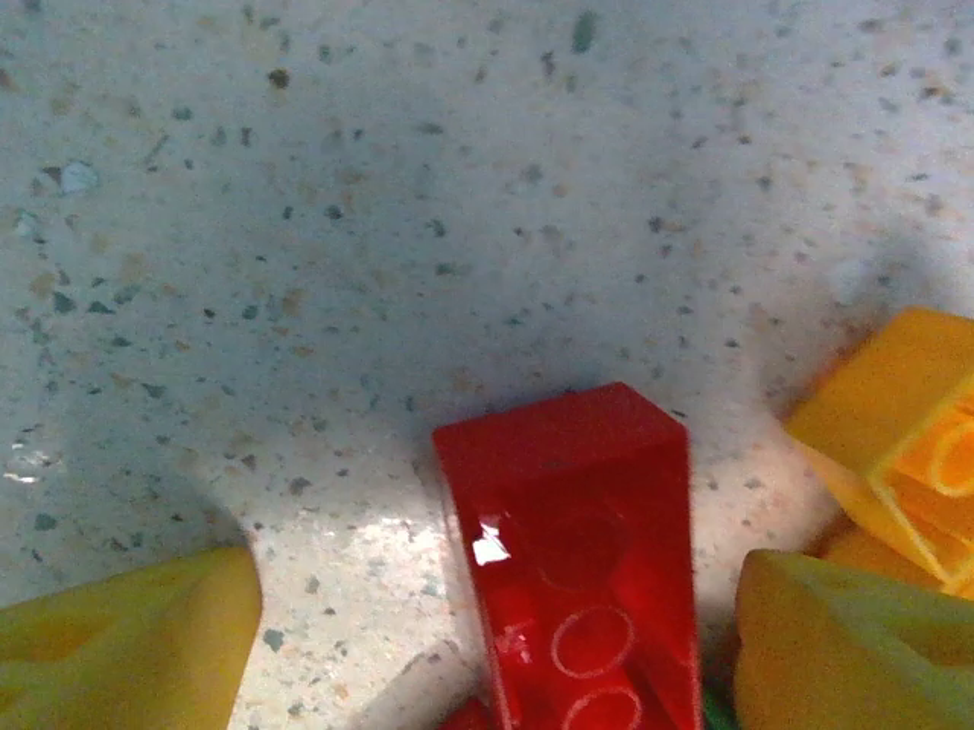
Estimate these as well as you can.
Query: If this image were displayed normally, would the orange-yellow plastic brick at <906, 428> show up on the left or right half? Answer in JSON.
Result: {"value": "right"}
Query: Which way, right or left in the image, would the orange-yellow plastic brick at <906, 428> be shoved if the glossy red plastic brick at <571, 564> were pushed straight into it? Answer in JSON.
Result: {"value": "right"}
